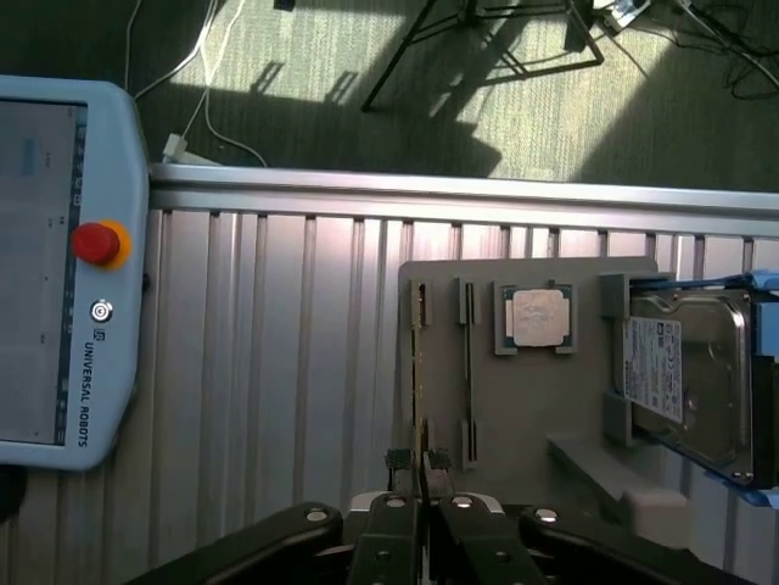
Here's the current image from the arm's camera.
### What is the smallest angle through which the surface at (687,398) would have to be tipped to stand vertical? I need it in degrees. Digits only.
4

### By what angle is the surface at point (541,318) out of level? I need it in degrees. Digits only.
2

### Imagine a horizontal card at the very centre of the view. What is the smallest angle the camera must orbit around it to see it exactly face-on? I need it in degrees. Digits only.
2

